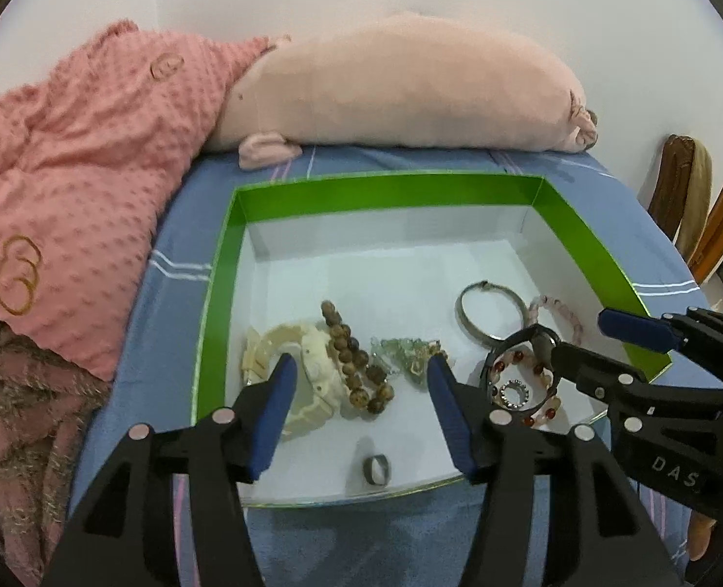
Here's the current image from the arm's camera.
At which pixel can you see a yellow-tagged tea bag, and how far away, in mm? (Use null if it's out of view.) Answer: null
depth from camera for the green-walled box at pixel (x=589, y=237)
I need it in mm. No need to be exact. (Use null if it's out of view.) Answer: 187 mm.
